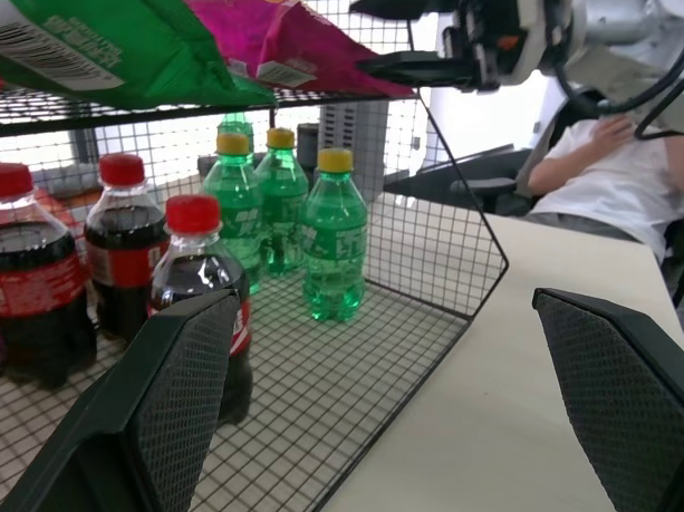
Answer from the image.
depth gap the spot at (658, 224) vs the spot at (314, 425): 72.3 centimetres
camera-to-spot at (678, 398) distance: 6.0 centimetres
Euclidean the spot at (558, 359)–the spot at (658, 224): 118.3 centimetres
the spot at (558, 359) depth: 9.3 centimetres
